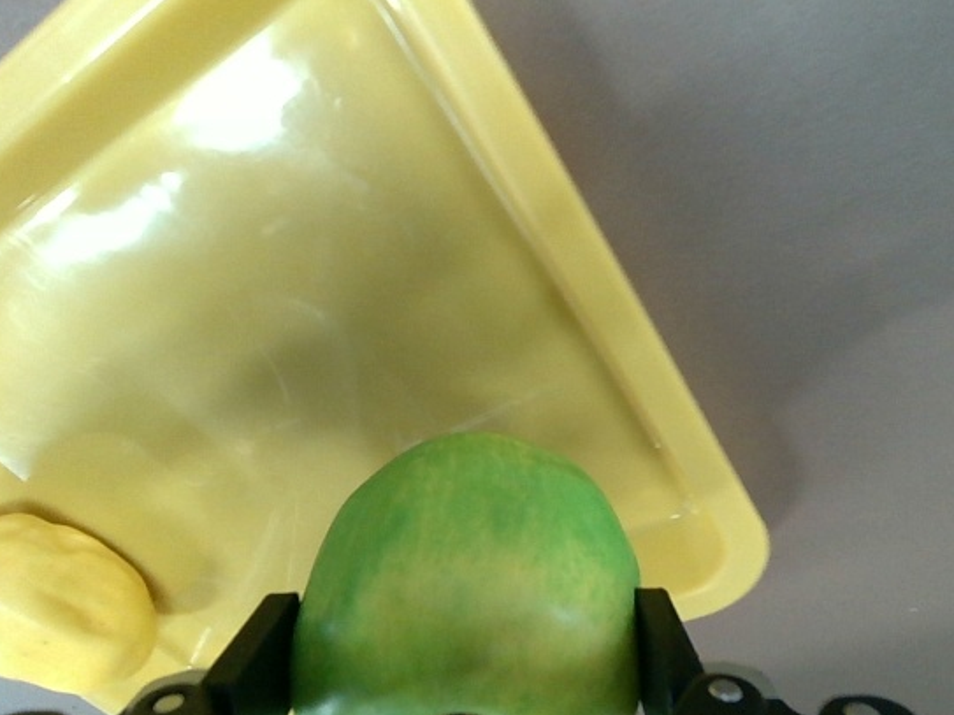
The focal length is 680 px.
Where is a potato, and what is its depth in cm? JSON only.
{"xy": [43, 605], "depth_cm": 26.7}
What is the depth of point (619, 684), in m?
0.128
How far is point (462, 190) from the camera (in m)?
0.198
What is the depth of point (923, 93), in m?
0.176
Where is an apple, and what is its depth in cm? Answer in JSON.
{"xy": [468, 615], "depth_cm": 11.9}
